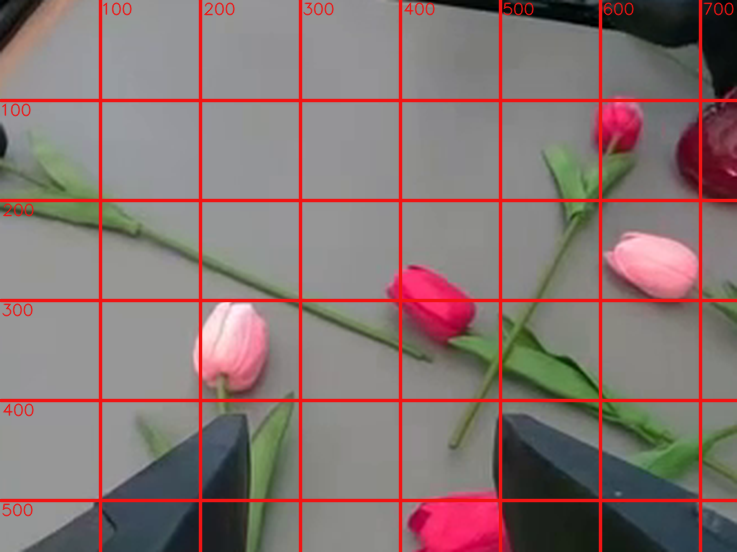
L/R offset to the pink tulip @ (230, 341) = left by 49 millimeters
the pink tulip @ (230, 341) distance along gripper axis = 222 millimeters
